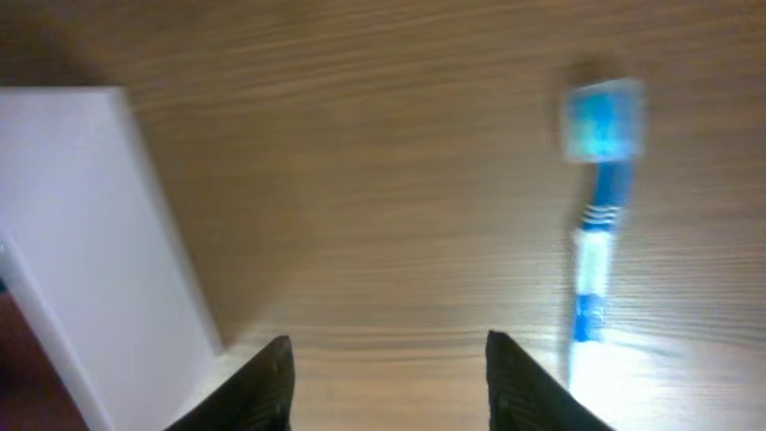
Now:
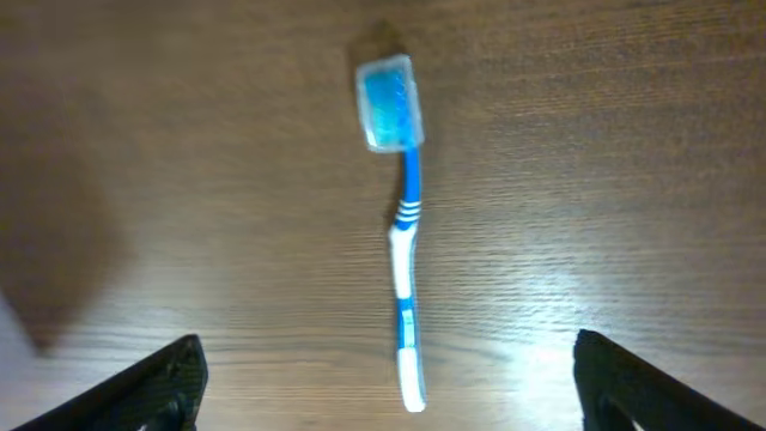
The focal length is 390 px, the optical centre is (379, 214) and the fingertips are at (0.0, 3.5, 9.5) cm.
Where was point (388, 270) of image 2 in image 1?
[567, 269]
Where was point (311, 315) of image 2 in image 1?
[486, 312]
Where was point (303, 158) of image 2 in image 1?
[498, 169]
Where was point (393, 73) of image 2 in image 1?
[613, 94]
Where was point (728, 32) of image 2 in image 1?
out of view
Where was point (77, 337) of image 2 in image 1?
[258, 335]
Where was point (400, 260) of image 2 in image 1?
[587, 260]
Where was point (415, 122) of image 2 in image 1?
[634, 136]
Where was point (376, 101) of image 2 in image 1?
[588, 118]
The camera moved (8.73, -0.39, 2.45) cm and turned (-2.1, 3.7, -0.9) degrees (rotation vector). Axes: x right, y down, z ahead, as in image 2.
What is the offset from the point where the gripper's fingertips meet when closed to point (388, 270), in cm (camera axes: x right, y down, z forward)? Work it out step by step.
Match in image 1: (567, 269)
Lens distortion: small
Without the rotation = (567, 269) rotated by (2.1, -3.7, 0.9) degrees = (535, 256)
Shift in x = 535 - 388 = 147 px
Pixels from centre = 535 - 379 = 156 px
Depth = (focal length · move right - pixels from centre · move ahead) / shift = (390 · 8.73 - 156 · 2.45) / 147 = (3404.7 - 382.2) / 147 = 3022.5 / 147 = 20.6 cm
Right of the camera = (x - centre x) · depth / focal length = (388 - 379) · 20.6 / 390 = 0.5 cm
Down from the camera = (y - centre y) · depth / focal length = (270 - 214) · 20.6 / 390 = 3.0 cm
Offset = (right, down, depth) - fingertips = (0.5, 3.0, 20.6) - (0.0, 3.5, 9.5) = (0.5, -0.5, 11.1) cm
Is that point where the fingertips would close? no
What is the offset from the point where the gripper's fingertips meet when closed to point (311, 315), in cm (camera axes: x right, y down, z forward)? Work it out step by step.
Match in image 1: (486, 312)
Lens distortion: small
Without the rotation = (486, 312) rotated by (2.1, -3.7, 0.9) degrees = (457, 297)
Shift in x = 457 - 311 = 146 px
Pixels from centre = 457 - 379 = 78 px
Depth = (focal length · move right - pixels from centre · move ahead) / shift = (390 · 8.73 - 78 · 2.45) / 146 = (3404.7 - 191.1) / 146 = 3213.6 / 146 = 22.0 cm
Right of the camera = (x - centre x) · depth / focal length = (311 - 379) · 22.0 / 390 = -3.8 cm
Down from the camera = (y - centre y) · depth / focal length = (315 - 214) · 22.0 / 390 = 5.7 cm
Offset = (right, down, depth) - fingertips = (-3.8, 5.7, 22.0) - (0.0, 3.5, 9.5) = (-3.8, 2.2, 12.5) cm
Is that point where the fingertips would close? no
